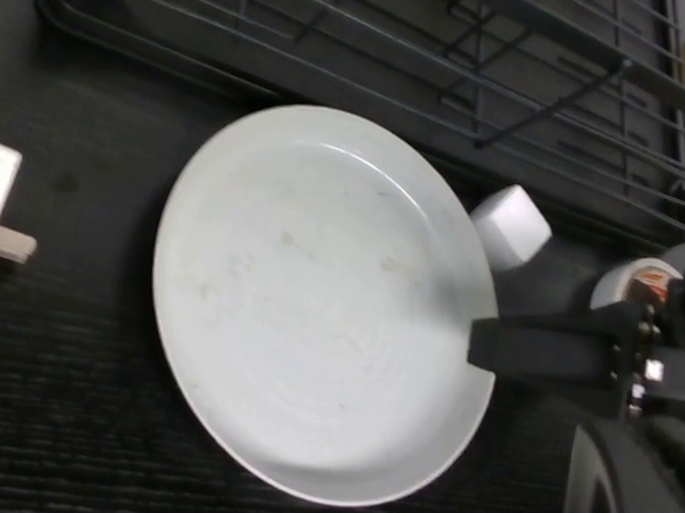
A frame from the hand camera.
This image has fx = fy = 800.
Prompt: From the camera, how far is the rack located at 434,27? Give it in mm.
Response: 505

Prompt: What's the range from the camera to the plate located at 313,305? Give it in mm.
Response: 402

Prompt: What is the true 3D distance from point 683,322 to point 97,65? Give it in mm.
Response: 287

Prompt: Please identify which of point 97,65 and point 683,322 is nearest the camera.
Response: point 683,322

Prompt: distance camera point 356,45
Give it in mm.
Response: 459

Prompt: Tell me the distance from the camera to point 653,15. Give it in mm.
Response: 627

